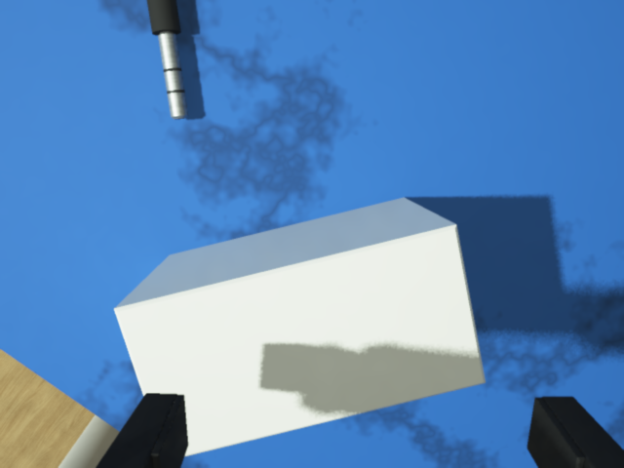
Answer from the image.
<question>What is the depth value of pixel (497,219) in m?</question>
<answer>0.198 metres</answer>
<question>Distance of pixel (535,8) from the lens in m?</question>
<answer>0.183 metres</answer>
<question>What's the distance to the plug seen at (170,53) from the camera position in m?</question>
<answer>0.173 metres</answer>
